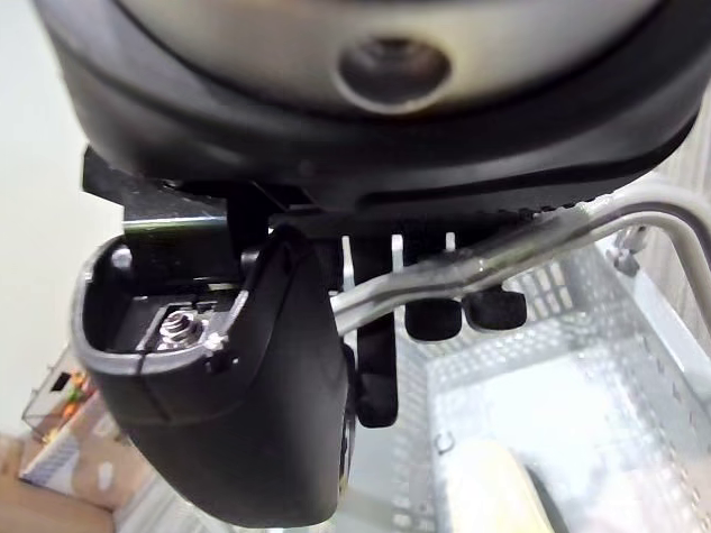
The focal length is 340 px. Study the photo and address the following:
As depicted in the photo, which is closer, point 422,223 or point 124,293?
point 124,293

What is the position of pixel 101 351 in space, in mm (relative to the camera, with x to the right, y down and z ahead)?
(-36, 12, 49)

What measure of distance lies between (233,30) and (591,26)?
0.04 m

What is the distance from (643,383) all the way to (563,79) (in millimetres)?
295

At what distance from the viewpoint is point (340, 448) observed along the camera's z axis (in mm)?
82

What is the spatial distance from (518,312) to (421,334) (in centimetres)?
3.3

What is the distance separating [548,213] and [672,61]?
0.06m

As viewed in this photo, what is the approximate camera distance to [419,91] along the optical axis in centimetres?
4.4

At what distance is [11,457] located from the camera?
40.49 inches

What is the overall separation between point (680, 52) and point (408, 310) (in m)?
0.09

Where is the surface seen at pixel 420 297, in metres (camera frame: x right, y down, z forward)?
(0.020, 0.010, 0.102)

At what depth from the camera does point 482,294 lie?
113 millimetres

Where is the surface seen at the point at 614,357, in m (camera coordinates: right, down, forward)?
(0.221, 0.078, 0.284)

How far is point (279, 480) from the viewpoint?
6.2cm

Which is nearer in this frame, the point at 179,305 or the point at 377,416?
the point at 179,305

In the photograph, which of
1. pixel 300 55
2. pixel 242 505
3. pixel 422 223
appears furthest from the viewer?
pixel 422 223

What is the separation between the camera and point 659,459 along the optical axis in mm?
224

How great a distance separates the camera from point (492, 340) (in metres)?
0.38

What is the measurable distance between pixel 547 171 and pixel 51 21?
0.07 m

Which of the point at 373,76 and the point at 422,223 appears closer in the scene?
the point at 373,76

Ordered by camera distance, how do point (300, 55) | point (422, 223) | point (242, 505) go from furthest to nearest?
point (422, 223), point (242, 505), point (300, 55)

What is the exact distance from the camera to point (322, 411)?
6.9cm

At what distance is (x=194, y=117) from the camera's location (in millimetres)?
47
